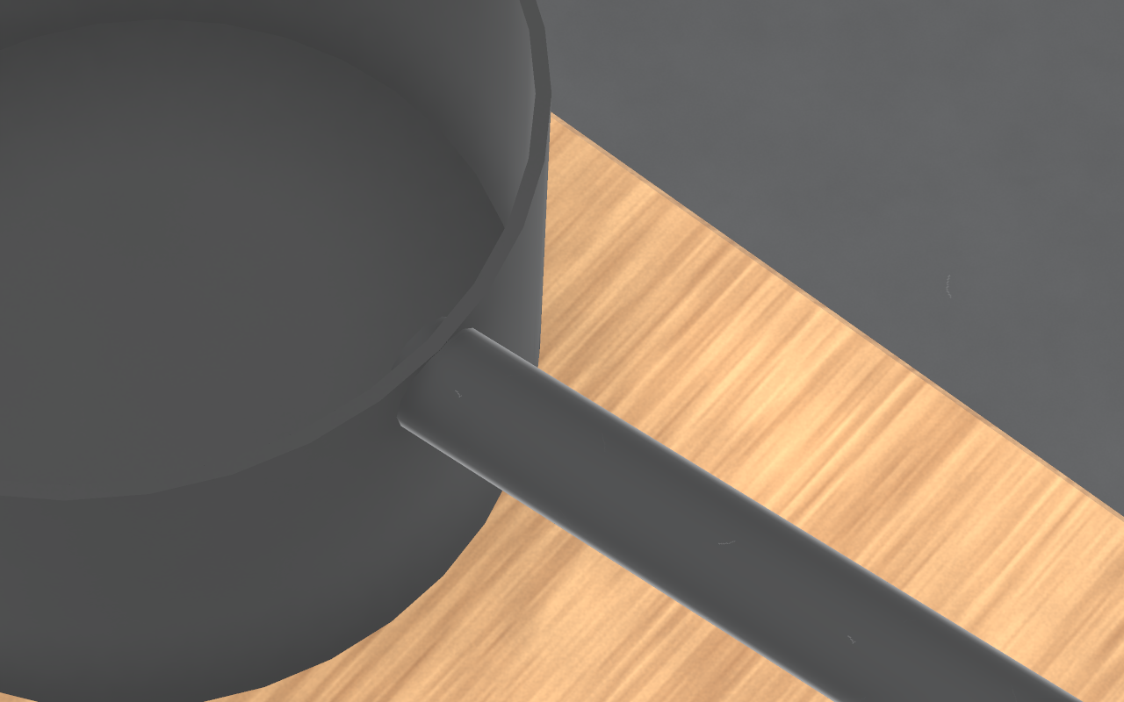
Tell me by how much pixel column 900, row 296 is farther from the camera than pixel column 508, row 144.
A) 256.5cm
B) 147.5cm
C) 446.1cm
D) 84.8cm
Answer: D
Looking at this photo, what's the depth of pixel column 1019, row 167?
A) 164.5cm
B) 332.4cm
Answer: A
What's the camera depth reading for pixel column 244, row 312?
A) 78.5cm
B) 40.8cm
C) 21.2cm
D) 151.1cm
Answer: A
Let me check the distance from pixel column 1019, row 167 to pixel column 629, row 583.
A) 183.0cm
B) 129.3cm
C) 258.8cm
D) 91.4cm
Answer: D
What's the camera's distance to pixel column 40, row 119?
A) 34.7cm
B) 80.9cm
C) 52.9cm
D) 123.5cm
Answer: B
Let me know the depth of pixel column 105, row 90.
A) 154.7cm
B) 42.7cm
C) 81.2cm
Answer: C
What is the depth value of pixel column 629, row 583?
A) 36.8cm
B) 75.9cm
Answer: B
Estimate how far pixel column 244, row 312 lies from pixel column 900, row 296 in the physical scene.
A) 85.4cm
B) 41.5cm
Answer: A
